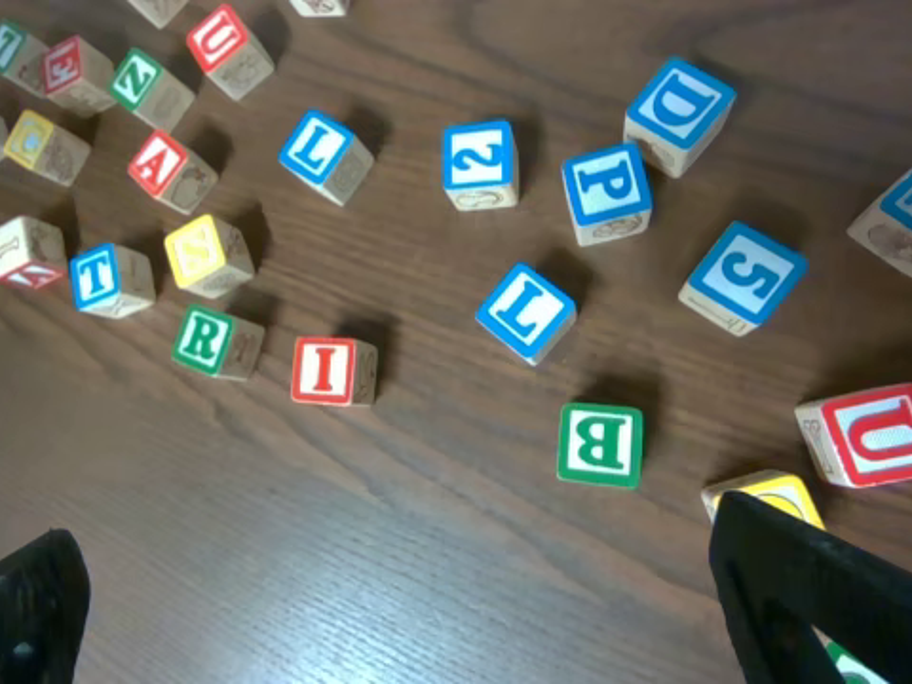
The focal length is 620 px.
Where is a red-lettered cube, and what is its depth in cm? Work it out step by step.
Location: (871, 430)
Edges: (864, 392), (882, 484)
Apparent size = √((882 − 864)² + (484 − 392)²) = 94 px
Actual size ≈ 3.1 cm
Distance = focal length × actual size ÷ apparent size = 620 × 3.1 ÷ 94 = 20.4 cm
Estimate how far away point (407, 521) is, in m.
0.288
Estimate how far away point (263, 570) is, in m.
0.309
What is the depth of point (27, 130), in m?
0.364
